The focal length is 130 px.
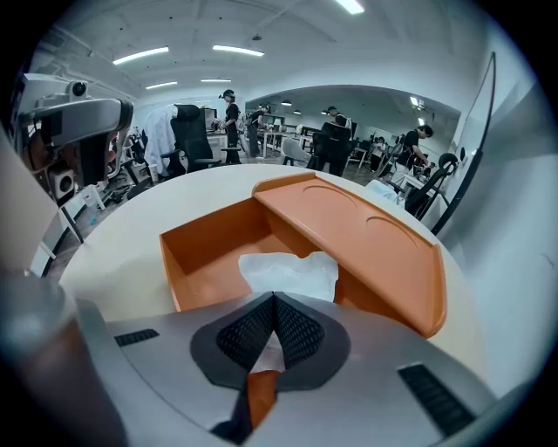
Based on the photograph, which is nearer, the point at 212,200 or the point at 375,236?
the point at 375,236

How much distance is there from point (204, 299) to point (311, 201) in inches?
7.05

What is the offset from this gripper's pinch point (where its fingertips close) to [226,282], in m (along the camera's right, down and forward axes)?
(-0.053, 0.016, 0.038)

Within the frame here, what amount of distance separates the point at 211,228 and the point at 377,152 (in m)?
6.672

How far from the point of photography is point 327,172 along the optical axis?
1.689m

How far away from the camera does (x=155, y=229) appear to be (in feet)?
0.671

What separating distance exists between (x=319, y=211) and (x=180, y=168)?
1602 millimetres

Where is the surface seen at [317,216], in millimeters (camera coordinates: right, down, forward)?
(48, -11, 146)

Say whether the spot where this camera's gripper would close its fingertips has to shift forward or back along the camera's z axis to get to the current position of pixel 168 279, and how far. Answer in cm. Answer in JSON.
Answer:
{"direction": "back", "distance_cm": 2.1}

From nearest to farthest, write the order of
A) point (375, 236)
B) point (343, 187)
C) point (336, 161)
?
point (375, 236) < point (343, 187) < point (336, 161)

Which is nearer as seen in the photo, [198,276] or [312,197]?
[198,276]

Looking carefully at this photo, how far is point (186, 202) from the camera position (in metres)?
0.279

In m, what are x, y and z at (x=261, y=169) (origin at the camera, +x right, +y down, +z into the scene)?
(-0.058, -0.218, 0.483)

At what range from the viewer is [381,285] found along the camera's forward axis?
0.087 m

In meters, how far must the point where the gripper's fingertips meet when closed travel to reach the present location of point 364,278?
0.083

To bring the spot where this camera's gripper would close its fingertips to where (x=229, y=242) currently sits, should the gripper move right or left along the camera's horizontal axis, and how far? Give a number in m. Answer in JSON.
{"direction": "left", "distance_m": 0.061}

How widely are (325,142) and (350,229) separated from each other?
1.671 m

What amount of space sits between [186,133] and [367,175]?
5128 mm

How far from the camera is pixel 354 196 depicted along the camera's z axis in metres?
0.193

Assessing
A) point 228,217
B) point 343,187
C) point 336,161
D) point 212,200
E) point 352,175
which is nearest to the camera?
point 228,217

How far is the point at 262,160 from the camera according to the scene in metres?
3.671

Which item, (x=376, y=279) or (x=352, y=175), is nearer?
(x=376, y=279)

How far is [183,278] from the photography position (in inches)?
5.11

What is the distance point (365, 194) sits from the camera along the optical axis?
16.54 inches

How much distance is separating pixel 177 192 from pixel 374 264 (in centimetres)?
44.6

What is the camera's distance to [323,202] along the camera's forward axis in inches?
6.72

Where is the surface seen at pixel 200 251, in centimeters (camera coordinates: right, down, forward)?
(-10.1, 3.4, 15.8)
